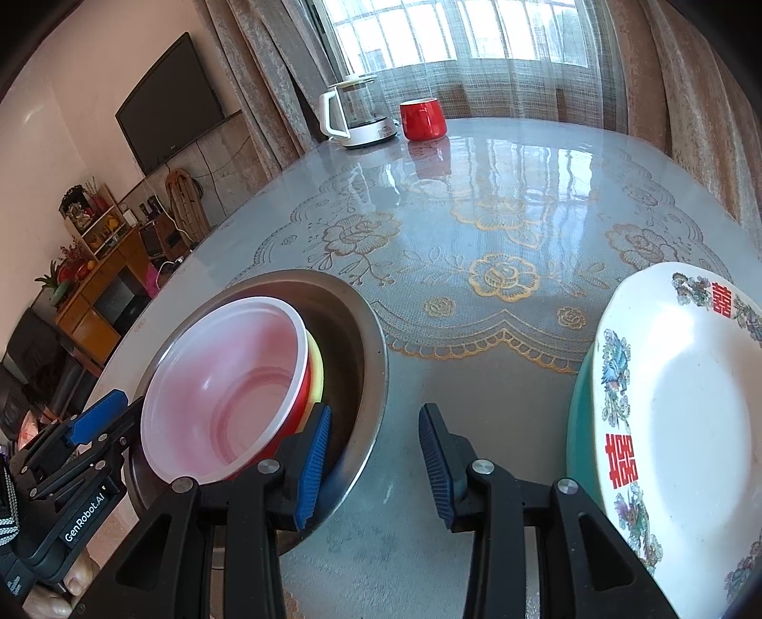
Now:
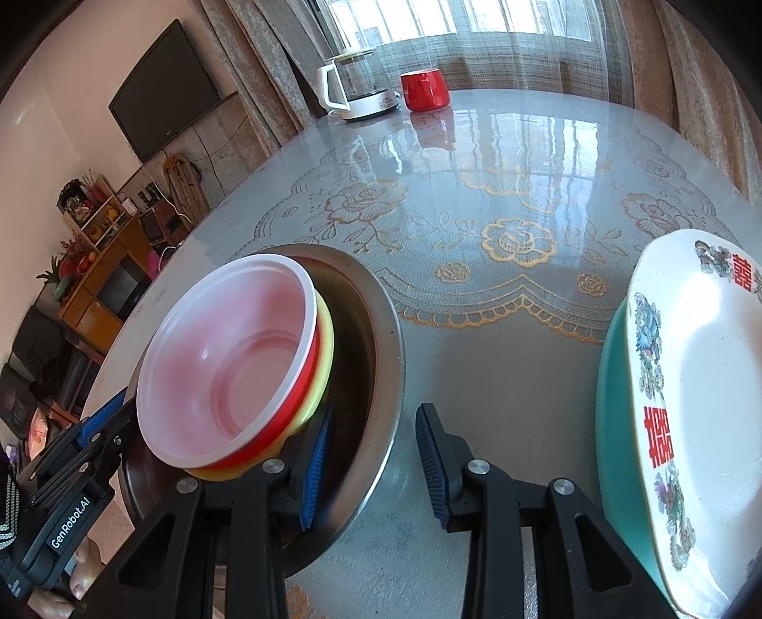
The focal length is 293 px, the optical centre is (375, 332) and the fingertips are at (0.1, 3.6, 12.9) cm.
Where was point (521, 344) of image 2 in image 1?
[500, 375]
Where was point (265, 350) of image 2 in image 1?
[261, 386]
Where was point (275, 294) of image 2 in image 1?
[271, 334]
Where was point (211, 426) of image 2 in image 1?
[210, 452]
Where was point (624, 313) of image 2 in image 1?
[593, 347]
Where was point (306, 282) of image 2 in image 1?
[299, 324]
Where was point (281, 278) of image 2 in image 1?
[277, 320]
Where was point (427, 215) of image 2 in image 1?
[418, 250]
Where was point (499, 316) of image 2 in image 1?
[480, 349]
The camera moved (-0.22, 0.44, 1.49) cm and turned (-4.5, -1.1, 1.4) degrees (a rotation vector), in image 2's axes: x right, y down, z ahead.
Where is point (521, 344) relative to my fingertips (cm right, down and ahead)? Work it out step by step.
In image 1: (500, 375)
Lens distortion: too large to triangulate
Estimated depth ~ 14.1 cm
Right of the camera ~ 7.7 cm
Down from the camera ~ 0.6 cm
From the fingertips = (right, down, depth) - fingertips = (7.7, 0.6, 14.1) - (0.1, 3.6, 12.9) = (7.6, -3.0, 1.2) cm
Between the fingers? no
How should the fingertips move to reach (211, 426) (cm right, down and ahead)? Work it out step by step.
In image 1: (210, 452)
Lens distortion: too large to triangulate
Estimated depth ~ 14.1 cm
Right of the camera ~ -9.3 cm
Down from the camera ~ 5.3 cm
From the fingertips = (right, down, depth) - fingertips = (-9.3, 5.3, 14.1) - (0.1, 3.6, 12.9) = (-9.4, 1.7, 1.2) cm
Between the fingers? no
